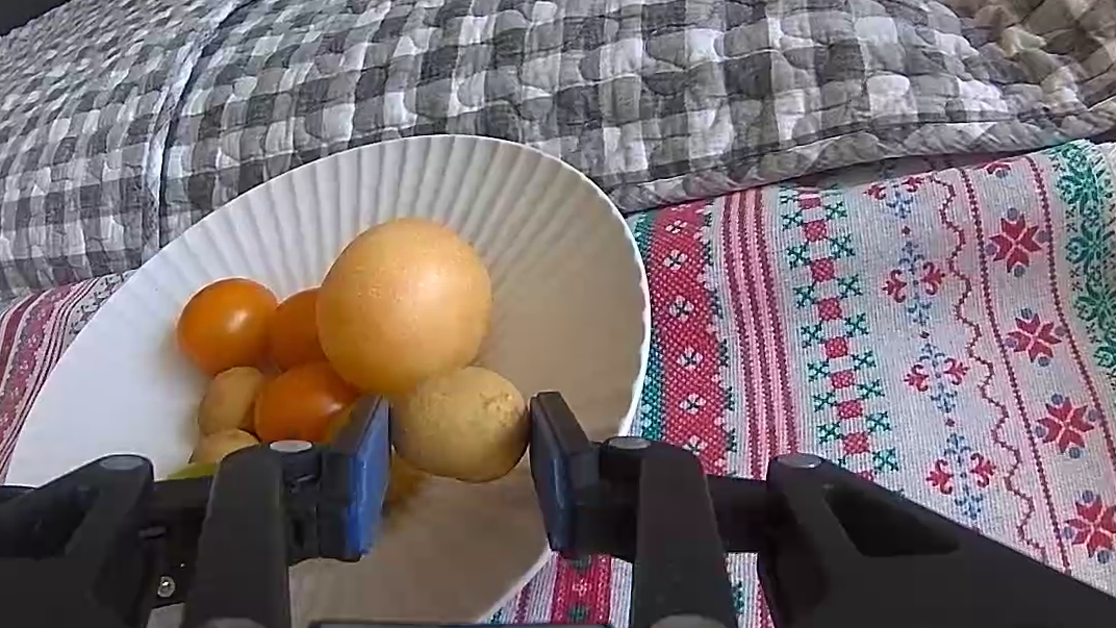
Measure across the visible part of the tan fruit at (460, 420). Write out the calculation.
Real size ≈ 2.1 cm
Opposite edges: (460, 368), (460, 480)
Apparent size = 480 − 368 = 112 px
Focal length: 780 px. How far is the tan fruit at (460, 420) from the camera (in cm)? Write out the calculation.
Depth = focal length × real size / apparent size = 780 × 2.1 / 112 = 14.6 cm
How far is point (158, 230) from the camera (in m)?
0.351
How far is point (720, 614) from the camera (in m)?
0.059
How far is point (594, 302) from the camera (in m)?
0.194
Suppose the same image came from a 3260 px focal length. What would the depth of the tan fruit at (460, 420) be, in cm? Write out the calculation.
Depth = focal length × real size / apparent size = 3260 × 2.1 / 112 = 61.1 cm
